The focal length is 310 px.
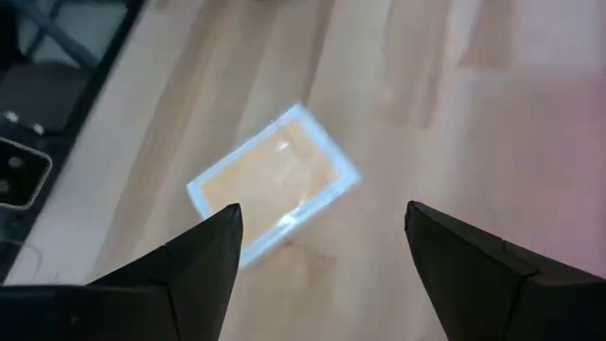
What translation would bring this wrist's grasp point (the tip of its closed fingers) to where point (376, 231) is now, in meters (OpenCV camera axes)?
(0.034, 0.020, 0.075)

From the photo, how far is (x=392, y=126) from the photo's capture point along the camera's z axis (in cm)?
20.6

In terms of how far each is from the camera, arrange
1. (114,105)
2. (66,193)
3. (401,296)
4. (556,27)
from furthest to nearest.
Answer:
(114,105), (66,193), (556,27), (401,296)

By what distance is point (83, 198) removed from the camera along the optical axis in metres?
0.236

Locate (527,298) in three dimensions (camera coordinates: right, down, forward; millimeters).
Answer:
(45, 26, 60)

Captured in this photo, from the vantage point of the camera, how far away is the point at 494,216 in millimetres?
173

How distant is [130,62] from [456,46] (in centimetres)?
27.4

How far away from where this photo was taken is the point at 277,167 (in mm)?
212

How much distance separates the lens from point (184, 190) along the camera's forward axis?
0.723ft

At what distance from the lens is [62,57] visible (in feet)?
0.981

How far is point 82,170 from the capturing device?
0.245m

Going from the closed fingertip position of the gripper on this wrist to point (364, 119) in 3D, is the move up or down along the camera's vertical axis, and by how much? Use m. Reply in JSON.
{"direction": "up", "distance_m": 0.051}

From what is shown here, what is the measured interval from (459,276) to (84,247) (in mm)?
244

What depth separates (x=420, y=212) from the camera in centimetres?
10.4

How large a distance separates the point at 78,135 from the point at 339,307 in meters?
0.251

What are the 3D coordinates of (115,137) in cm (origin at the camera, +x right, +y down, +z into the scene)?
(-15.2, -2.4, 25.1)

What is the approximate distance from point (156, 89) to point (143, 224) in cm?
11.5

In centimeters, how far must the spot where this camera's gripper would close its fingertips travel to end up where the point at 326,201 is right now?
8.8

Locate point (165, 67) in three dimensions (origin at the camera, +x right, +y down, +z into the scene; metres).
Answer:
(-0.119, -0.087, 0.268)

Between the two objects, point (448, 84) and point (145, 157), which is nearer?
point (448, 84)

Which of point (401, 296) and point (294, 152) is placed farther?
point (294, 152)

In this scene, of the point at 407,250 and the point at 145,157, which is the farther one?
the point at 145,157

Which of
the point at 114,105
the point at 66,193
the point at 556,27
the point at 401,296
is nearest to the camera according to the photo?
the point at 401,296

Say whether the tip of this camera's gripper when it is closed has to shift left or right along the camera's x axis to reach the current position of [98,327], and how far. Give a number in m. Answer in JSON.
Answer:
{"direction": "left", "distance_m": 0.038}

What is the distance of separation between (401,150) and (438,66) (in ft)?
0.227

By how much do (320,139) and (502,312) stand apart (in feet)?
0.518

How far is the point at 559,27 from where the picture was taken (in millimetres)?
207
